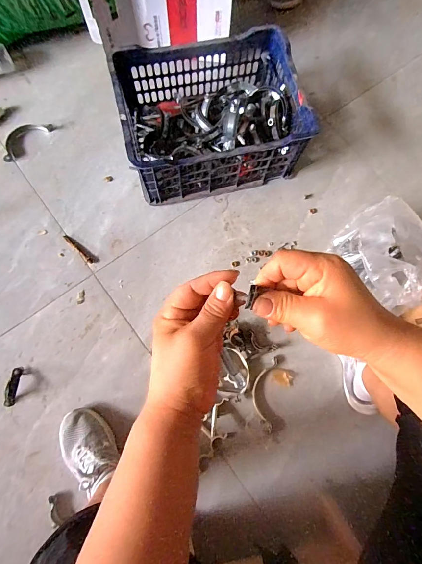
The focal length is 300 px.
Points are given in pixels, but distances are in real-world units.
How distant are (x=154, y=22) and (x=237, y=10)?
316mm

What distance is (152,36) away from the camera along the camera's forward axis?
0.89 meters

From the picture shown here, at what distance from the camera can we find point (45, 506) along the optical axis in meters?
0.60

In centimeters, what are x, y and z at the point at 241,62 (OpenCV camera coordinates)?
(8.4, -59.3, 81.9)

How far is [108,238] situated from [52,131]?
0.39 m

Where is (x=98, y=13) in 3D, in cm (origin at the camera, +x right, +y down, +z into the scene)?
(-29.2, -70.0, 79.3)

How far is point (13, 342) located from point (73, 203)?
1.222 feet

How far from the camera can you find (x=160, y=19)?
0.85m

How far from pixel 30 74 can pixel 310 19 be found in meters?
0.93

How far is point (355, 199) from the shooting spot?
82.4 cm

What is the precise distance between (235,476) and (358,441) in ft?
0.95

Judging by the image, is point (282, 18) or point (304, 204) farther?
point (282, 18)

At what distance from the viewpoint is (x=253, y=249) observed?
0.79 meters

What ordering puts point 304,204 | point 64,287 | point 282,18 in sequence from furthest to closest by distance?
1. point 282,18
2. point 304,204
3. point 64,287

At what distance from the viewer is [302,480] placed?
0.66m

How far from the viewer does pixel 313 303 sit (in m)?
0.22

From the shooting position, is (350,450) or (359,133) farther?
(359,133)

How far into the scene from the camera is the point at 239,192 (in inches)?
32.82

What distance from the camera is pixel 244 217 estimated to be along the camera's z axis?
0.81m

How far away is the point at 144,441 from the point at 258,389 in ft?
1.70

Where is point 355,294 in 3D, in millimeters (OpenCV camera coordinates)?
(103, 9, 214)

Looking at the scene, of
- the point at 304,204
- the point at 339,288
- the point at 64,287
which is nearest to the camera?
the point at 339,288

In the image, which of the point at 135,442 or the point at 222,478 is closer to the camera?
the point at 135,442
